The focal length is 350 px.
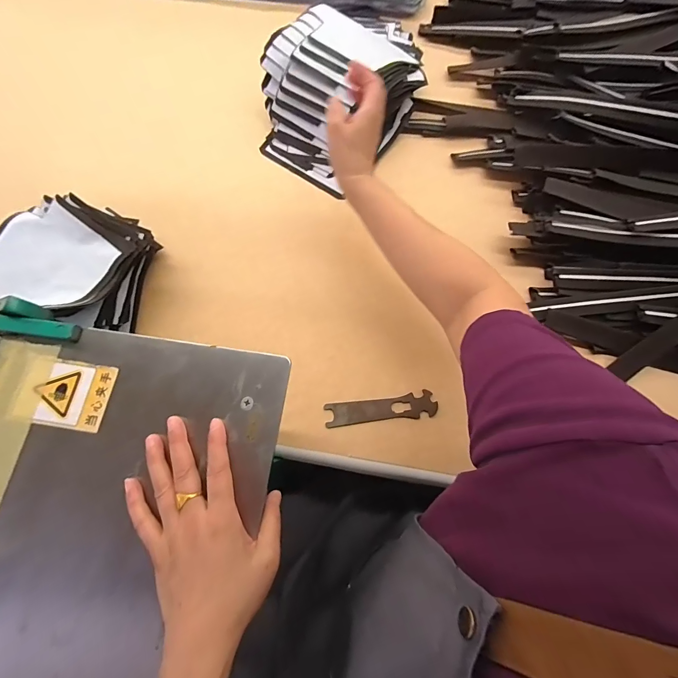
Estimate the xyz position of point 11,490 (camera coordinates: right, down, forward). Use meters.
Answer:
(-0.285, 0.132, 0.302)

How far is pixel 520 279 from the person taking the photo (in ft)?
1.637

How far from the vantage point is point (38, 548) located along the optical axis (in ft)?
0.952

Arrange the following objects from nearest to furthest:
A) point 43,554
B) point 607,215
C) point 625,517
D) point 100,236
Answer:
1. point 625,517
2. point 43,554
3. point 100,236
4. point 607,215

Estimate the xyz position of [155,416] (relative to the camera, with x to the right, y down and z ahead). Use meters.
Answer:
(-0.167, 0.071, 0.316)

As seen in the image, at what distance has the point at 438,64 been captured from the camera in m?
0.612

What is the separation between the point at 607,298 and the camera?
467 mm

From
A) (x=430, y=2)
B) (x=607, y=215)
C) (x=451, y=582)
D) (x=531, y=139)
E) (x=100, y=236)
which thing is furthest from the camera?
(x=430, y=2)

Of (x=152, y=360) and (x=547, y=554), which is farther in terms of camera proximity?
(x=152, y=360)

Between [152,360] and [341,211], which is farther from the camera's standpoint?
[341,211]

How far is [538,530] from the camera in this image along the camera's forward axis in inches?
7.00

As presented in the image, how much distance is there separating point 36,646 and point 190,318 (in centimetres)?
33.7

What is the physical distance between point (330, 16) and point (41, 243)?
1.723 ft

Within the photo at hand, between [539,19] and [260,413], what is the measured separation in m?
0.774

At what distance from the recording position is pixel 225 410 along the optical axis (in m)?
0.318

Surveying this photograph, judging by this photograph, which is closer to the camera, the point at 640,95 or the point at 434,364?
the point at 434,364

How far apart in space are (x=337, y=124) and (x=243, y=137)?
0.245 m

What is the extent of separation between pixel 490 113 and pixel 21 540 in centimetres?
80.8

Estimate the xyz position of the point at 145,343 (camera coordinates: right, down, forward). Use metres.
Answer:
(-0.188, 0.004, 0.337)

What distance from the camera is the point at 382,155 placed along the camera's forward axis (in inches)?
22.33

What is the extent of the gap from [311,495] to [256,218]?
1.366 feet

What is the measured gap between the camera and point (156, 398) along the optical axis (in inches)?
12.66

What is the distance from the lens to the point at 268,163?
555 mm
